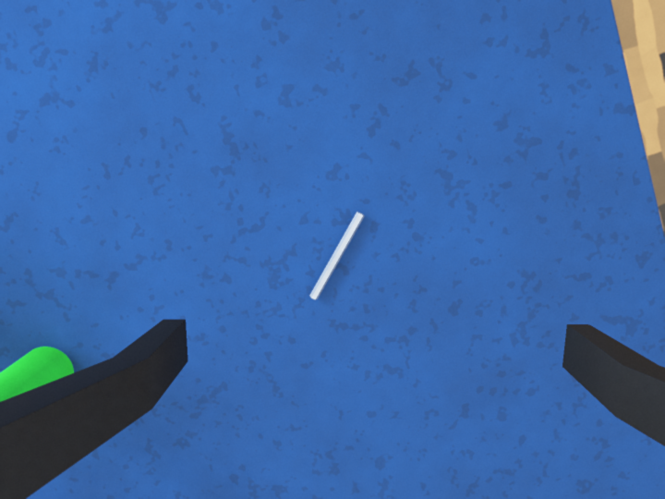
Along the camera's viewing axis, the cylinder at pixel (34, 371) is 28.4 centimeters out.
The camera sees point (649, 212) at a depth of 29.4 centimeters.
Measured from the camera, point (3, 54) is 27.0 centimeters away.
Point (491, 359) appears at a camera distance of 31.7 centimeters.
Point (291, 432) is at a depth of 32.9 centimeters.
